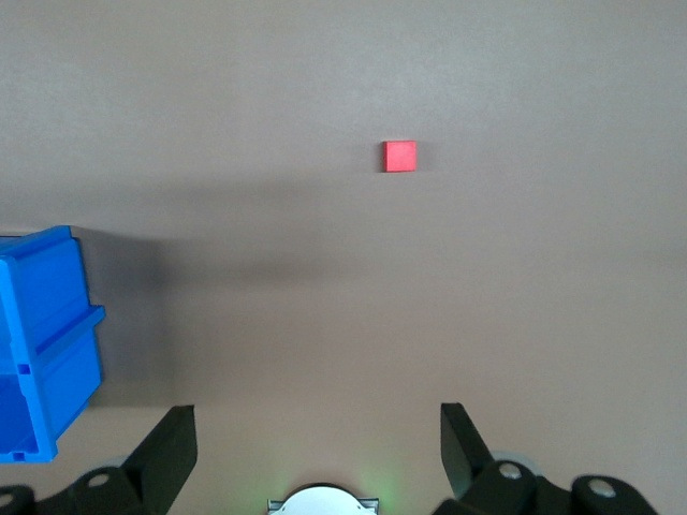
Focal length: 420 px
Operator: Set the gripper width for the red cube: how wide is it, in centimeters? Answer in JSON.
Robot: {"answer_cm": 4.1}
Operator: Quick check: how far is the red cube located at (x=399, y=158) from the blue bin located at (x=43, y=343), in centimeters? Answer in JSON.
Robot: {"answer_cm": 46.6}
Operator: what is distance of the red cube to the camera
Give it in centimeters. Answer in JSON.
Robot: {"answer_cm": 50.2}
